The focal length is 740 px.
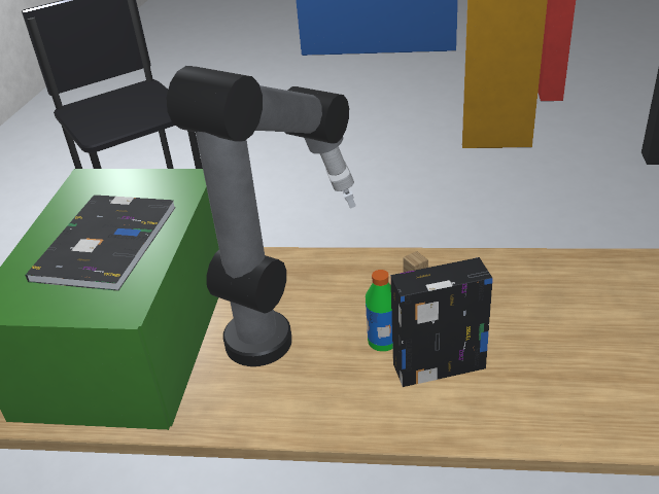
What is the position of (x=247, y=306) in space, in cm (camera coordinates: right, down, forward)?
(-14.3, 10.4, 128.9)

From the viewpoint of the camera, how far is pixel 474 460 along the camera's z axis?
3.868ft

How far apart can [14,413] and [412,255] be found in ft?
2.652

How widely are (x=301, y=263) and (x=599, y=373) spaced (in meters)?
0.648

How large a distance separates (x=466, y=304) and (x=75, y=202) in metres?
0.774

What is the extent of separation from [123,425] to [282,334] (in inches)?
12.74

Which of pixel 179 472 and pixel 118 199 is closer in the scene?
pixel 118 199

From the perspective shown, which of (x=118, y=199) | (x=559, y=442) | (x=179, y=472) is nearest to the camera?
(x=559, y=442)

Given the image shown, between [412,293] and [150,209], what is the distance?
1.700 feet

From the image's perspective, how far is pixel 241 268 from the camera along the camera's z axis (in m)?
1.259

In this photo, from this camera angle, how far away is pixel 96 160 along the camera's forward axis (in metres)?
2.659

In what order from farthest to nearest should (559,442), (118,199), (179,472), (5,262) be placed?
(179,472)
(118,199)
(5,262)
(559,442)

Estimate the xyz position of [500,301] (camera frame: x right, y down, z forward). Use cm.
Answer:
(34.1, 10.7, 146.5)

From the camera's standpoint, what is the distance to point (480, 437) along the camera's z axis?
3.949ft

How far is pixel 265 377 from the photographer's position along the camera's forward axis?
1347 millimetres

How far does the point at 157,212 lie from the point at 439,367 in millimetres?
582

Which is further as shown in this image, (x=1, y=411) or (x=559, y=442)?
(x=1, y=411)

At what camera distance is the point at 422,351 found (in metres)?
1.260

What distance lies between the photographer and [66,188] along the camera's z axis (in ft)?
4.844

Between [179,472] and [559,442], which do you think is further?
[179,472]

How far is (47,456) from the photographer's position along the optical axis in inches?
82.93

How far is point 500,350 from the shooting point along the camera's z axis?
1.357m

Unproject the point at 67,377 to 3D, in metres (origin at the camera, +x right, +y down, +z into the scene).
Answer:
(-0.431, 0.214, 1.212)
